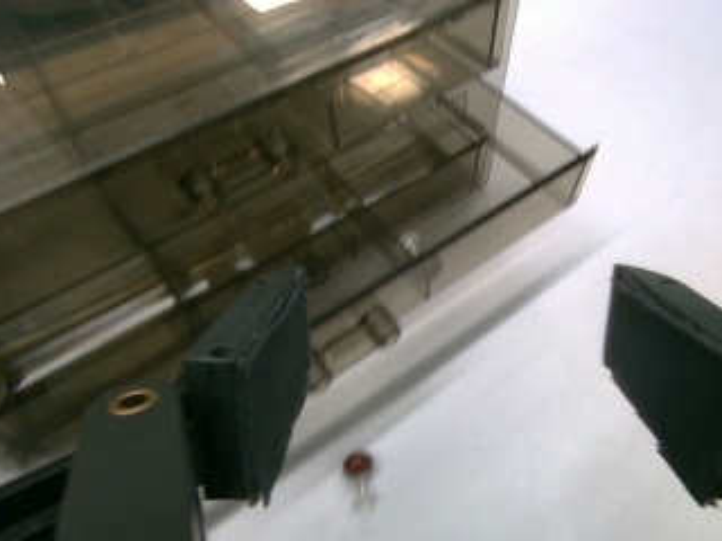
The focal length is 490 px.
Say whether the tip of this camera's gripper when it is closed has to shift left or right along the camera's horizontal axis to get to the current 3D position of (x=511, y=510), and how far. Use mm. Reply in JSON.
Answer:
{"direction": "right", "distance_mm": 33}

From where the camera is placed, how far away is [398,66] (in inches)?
6.42

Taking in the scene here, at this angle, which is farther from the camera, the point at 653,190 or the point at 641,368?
the point at 653,190

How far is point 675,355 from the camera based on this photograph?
0.245 feet

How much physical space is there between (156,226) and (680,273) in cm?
22.0

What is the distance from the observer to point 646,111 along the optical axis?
10.93 inches

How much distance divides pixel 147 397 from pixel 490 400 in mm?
150

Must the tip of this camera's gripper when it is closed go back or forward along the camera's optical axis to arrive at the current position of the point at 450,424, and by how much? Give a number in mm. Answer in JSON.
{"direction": "forward", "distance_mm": 76}

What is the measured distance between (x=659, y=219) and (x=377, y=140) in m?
0.153

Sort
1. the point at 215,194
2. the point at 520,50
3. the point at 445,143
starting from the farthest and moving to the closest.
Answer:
1. the point at 520,50
2. the point at 445,143
3. the point at 215,194

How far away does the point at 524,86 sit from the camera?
11.72 inches

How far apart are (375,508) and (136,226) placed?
0.123 metres

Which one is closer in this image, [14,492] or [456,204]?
[14,492]

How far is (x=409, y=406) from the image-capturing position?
19.4cm

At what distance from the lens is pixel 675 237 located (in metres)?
0.227

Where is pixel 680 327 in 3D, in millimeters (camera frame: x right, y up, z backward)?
(51, -9, -73)

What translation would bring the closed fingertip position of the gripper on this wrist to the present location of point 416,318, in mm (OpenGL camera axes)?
(5, -14, -103)

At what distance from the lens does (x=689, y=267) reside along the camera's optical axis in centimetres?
21.7

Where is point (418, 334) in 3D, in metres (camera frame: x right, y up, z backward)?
(0.025, -0.028, -0.211)

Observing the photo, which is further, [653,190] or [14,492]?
[653,190]

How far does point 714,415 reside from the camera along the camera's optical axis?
0.067m

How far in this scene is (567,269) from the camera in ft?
0.728

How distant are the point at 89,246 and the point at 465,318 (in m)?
0.143

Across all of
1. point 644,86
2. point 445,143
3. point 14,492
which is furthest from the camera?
point 644,86

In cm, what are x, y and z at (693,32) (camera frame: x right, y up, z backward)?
(23.2, 16.6, -31.9)

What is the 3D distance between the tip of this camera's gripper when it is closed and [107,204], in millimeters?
94
